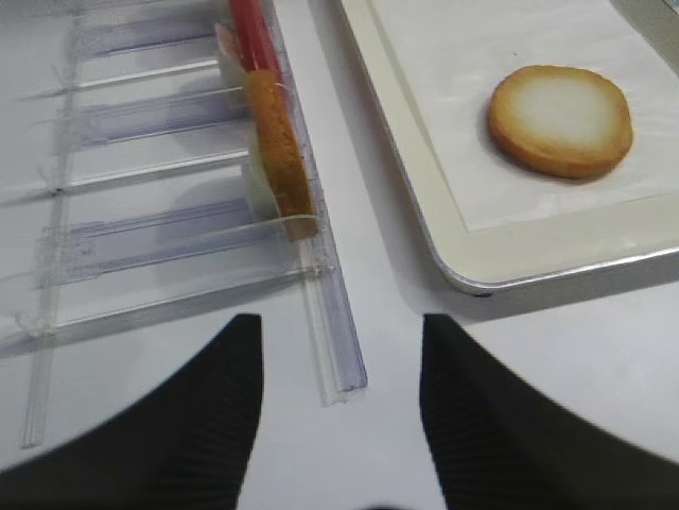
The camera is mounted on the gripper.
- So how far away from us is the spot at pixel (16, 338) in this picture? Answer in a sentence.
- It's 30.4 cm away.
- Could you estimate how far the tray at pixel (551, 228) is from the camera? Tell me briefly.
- Around 32.9 cm.
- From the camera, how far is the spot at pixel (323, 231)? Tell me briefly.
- Maybe 33.5 cm.
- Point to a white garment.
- I don't see any white garment in this image.
